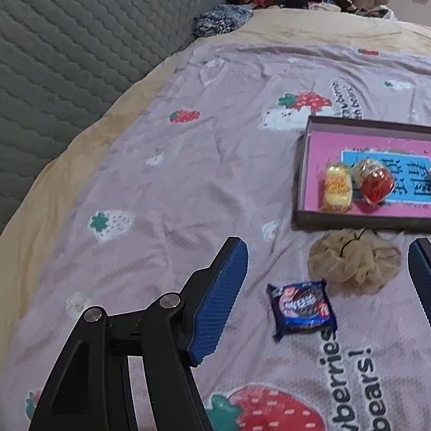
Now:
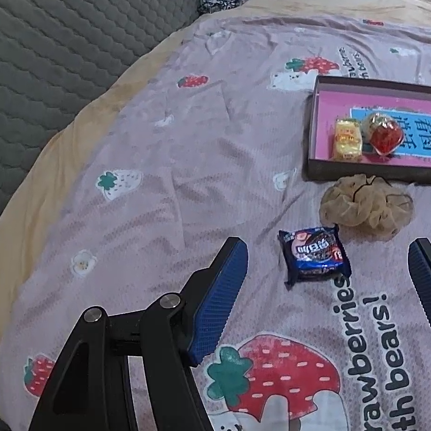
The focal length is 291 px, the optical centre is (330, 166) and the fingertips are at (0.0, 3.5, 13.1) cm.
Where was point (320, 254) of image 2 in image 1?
[307, 310]
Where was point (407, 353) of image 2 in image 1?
[389, 404]
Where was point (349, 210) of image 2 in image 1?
[337, 266]
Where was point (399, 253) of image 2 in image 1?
[385, 307]
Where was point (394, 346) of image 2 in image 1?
[377, 397]
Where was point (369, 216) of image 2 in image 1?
[356, 272]
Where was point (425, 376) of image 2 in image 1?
[406, 424]
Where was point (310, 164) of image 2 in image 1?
[299, 215]
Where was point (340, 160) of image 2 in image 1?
[329, 211]
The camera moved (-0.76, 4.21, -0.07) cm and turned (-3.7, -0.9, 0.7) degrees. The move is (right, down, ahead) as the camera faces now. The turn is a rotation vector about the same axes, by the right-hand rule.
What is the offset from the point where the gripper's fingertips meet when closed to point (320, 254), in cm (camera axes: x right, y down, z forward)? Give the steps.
Same point in image 1: (307, 310)
Lens distortion: too large to triangulate
Depth ≈ 28.2 cm
Right of the camera ≈ -1.1 cm
Down from the camera ≈ 8.8 cm
From the fingertips = (right, down, depth) - fingertips = (-1.1, 8.8, 28.2) - (0.0, 3.5, 13.1) = (-1.1, 5.3, 15.1) cm
Between the fingers? no
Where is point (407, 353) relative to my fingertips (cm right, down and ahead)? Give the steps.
Same point in image 1: (389, 404)
Lens distortion: too large to triangulate
Depth ≈ 21.9 cm
Right of the camera ≈ 7.0 cm
Down from the camera ≈ 17.1 cm
From the fingertips = (right, down, depth) - fingertips = (7.0, 17.1, 21.9) - (0.0, 3.5, 13.1) = (7.0, 13.6, 8.8) cm
Between the fingers? no
